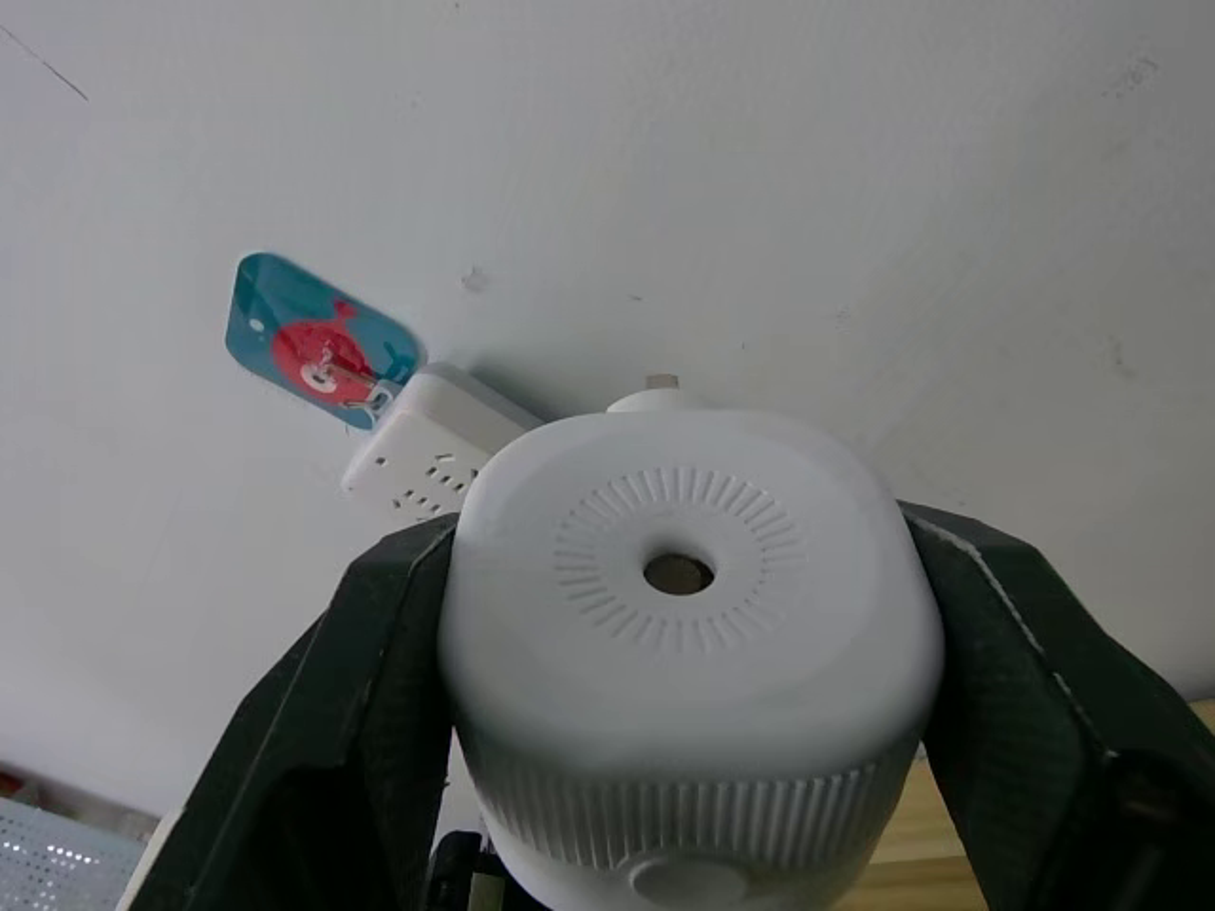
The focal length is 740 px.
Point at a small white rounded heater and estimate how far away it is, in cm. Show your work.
Pixel: (690, 636)
Opposite edges: (443, 660), (940, 660)
Size in the image = 940 - 443 = 497 px
True size ≈ 5.1 cm
Distance from the camera = focal length · true size / size in the image = 740 · 5.1 / 497 = 7.6 cm
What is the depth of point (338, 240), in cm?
29.4
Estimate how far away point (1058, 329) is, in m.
0.258
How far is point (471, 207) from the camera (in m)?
0.274
